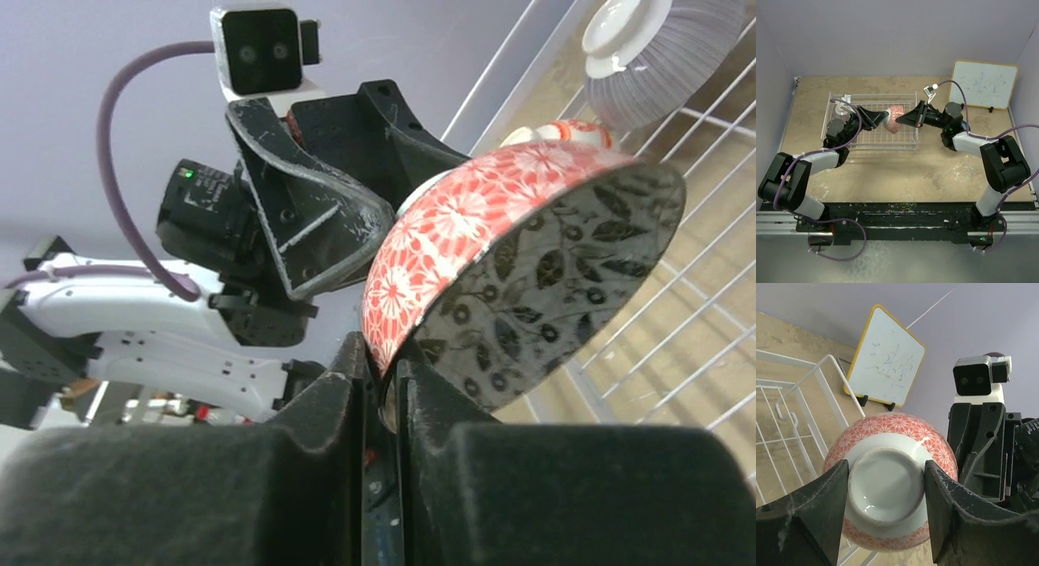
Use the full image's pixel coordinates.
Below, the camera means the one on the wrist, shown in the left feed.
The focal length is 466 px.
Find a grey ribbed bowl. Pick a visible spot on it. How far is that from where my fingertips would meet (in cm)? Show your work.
Where the fingertips would meet: at (382, 339), depth ≈ 15.0 cm
Grey ribbed bowl: at (657, 53), depth ≈ 30.5 cm
Forward = object depth − fingertip depth = 30.5 − 15.0 = 15.5 cm
Right of the fingertips ≈ 18.2 cm
Down from the fingertips ≈ -17.3 cm
Straight-line distance = √(forward² + right² + down²) = √(15.5² + 18.2² + (-17.3)²) = 29.5 cm
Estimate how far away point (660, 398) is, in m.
0.30
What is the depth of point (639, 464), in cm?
3.3
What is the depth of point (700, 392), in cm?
27.8
